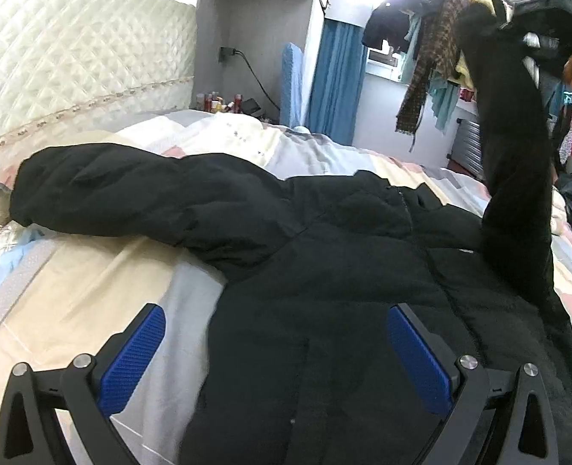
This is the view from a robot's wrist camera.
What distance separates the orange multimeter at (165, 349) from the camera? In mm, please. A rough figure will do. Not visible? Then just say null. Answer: null
Locate a black puffy jacket and estimate the distance from the camera (mm). Not visible? Then just say null. Answer: (321, 256), 316 mm
Is point (434, 311) set back farther from the camera than point (200, 156)? Yes or no? Answer: no
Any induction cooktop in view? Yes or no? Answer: no
